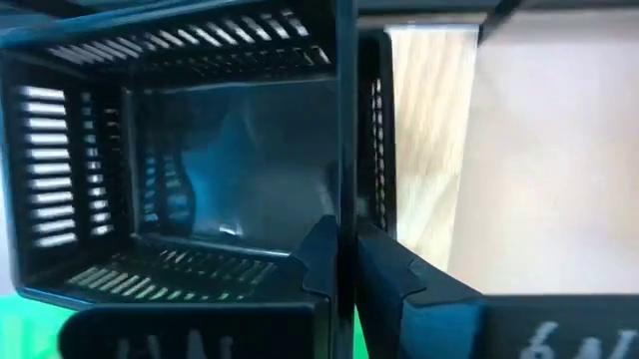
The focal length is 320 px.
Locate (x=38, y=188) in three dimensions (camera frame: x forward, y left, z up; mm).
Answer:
(182, 161, -5)

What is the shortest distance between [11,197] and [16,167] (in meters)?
0.017

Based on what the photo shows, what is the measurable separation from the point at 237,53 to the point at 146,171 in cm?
11.8

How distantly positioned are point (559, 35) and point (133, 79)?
26.8cm

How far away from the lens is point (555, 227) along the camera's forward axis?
21.8cm

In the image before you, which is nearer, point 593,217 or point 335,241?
point 335,241

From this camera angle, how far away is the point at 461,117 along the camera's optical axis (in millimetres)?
177

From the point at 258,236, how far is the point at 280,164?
0.161ft

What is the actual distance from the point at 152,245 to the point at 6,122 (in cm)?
10.5

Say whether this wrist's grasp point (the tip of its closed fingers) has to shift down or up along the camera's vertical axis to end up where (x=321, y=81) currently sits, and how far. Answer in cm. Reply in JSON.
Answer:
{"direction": "up", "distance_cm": 7.4}

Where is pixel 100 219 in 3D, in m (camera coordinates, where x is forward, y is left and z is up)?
(0.214, 0.147, -0.026)

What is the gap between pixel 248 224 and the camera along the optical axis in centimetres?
20.7

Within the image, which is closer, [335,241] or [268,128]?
[335,241]

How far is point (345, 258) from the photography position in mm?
91

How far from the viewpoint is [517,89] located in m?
0.210

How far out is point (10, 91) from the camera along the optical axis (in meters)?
0.168

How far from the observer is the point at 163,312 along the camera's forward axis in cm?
3.3

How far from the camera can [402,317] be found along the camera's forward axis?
0.198 feet

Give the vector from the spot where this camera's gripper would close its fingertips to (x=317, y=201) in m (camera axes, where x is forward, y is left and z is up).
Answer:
(0.083, 0.013, 0.006)

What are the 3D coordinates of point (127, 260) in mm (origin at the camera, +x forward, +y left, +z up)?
(207, 125, -52)

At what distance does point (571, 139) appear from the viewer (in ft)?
0.677

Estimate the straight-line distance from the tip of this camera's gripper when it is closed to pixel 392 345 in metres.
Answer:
0.046

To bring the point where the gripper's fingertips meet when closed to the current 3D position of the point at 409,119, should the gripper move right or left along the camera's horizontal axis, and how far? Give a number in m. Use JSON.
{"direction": "right", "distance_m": 0.040}

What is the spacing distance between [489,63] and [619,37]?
0.070 metres

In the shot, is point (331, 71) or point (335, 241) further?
point (331, 71)
